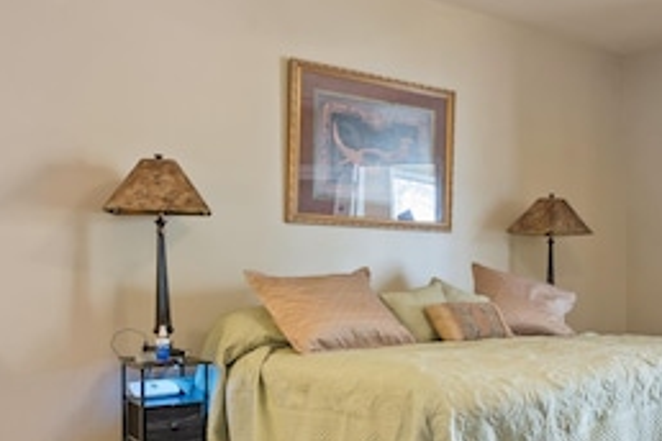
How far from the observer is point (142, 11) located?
4028 millimetres

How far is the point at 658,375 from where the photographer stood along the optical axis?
276 cm

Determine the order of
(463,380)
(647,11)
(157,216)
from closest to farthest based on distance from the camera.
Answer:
(463,380) < (157,216) < (647,11)

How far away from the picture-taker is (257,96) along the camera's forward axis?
13.9 ft

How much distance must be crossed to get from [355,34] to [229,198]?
119cm

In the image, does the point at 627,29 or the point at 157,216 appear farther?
the point at 627,29

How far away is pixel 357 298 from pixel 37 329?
4.48 feet

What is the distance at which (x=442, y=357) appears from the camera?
3.01 m

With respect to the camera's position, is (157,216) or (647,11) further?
(647,11)

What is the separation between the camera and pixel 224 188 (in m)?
4.11

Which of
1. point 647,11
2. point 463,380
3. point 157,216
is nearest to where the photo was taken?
point 463,380

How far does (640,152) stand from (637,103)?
1.19ft

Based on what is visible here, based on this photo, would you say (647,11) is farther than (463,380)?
Yes

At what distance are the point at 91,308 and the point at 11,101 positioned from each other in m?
0.94

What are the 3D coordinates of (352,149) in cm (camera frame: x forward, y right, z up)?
(442, 15, 38)

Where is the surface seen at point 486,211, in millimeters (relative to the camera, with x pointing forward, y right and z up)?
(4881, 999, 58)

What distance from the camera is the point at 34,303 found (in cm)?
374

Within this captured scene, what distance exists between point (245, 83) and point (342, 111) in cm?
53

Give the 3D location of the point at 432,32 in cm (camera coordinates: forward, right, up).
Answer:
(475, 63, 113)

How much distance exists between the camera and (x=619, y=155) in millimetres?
5474

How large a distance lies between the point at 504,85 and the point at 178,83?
6.75ft

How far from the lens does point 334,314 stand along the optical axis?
3.55 metres

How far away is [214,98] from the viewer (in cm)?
413
